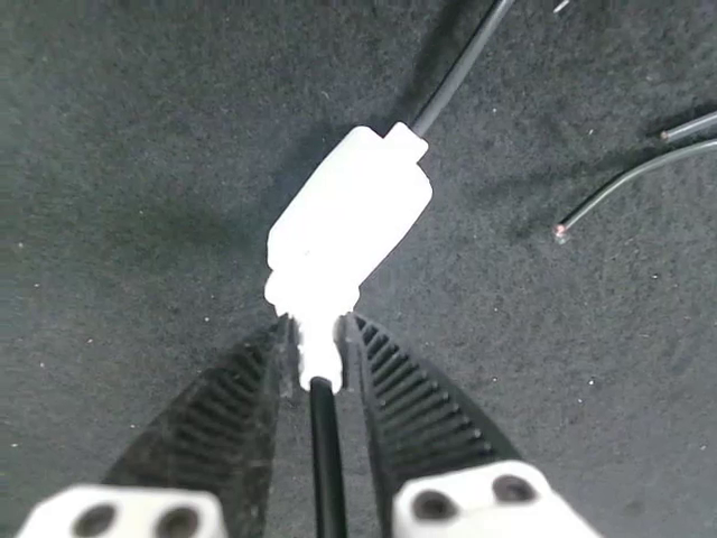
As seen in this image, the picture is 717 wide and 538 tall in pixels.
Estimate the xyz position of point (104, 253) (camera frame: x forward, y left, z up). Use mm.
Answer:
(162, 78, 3)

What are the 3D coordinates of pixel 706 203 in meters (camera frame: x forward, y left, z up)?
(0.178, -0.123, 0.021)

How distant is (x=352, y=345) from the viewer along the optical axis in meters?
0.12

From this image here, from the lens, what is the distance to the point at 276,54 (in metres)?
0.14

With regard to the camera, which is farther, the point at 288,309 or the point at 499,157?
the point at 499,157

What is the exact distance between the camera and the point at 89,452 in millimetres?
207

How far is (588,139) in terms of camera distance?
0.530 ft

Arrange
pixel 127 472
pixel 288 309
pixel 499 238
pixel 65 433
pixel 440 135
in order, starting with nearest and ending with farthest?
pixel 127 472, pixel 288 309, pixel 440 135, pixel 499 238, pixel 65 433

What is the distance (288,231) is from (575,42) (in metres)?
0.10

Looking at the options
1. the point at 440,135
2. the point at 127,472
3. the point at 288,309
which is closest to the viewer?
the point at 127,472

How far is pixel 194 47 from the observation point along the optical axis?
13.5 centimetres

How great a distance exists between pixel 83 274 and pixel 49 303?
0.02 metres

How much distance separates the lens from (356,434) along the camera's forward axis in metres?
0.22

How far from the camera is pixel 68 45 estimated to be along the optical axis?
0.429 feet

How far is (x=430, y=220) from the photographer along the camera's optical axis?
0.17 meters

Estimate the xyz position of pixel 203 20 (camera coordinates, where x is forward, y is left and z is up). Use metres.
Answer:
(0.132, 0.039, 0.062)

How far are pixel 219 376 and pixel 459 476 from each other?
52 millimetres

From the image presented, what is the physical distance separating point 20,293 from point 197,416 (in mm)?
108

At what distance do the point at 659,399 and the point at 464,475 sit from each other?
0.20 meters

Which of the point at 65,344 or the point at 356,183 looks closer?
the point at 356,183

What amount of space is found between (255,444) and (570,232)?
0.14m

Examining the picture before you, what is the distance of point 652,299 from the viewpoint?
19.9 cm

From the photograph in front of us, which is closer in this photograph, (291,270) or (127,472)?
(127,472)
